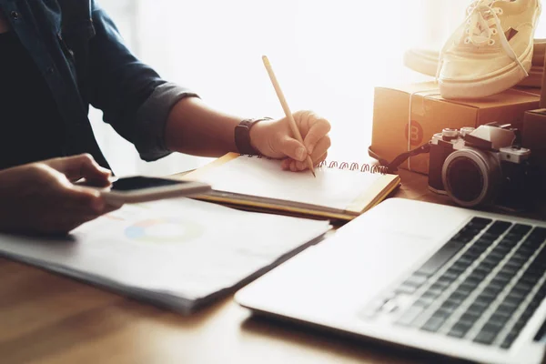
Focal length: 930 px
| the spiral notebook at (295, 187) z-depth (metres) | 1.092 |
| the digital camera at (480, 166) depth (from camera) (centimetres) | 104.3 |
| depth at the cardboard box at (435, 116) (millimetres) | 1221 |
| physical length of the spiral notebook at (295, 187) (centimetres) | 24.6 |
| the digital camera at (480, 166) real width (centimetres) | 11.6 |
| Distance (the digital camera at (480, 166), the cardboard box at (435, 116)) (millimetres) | 191 |
